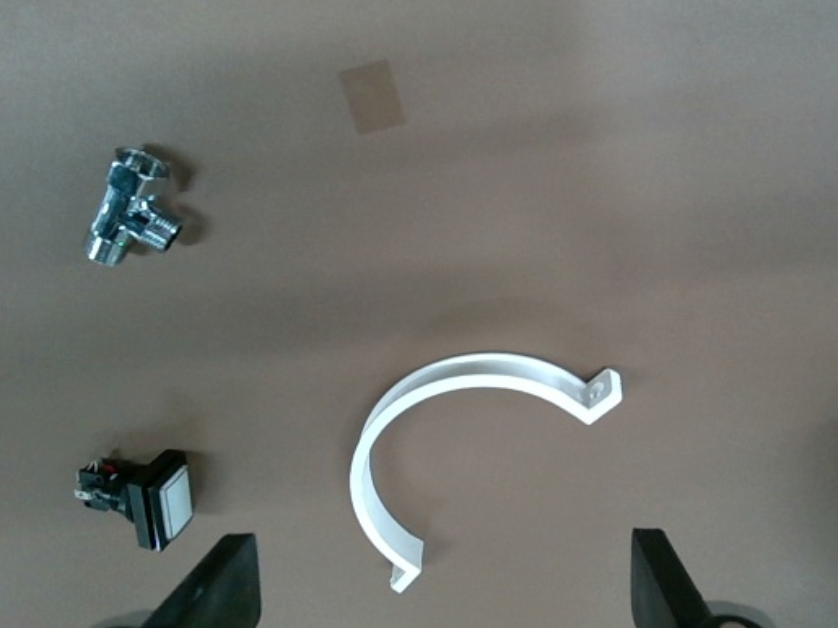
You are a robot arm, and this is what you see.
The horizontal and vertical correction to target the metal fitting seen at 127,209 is 16.3 centimeters left and 9.6 centimeters up.
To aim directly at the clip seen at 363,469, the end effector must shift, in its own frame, down.
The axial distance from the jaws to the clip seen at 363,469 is 20.4 centimeters.
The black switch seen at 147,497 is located 27.2 centimeters from the end effector's fingertips.
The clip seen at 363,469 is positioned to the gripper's left.
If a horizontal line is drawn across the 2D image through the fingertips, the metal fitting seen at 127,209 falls above it.
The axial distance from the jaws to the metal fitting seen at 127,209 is 14.5 centimeters.
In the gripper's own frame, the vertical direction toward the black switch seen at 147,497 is down.
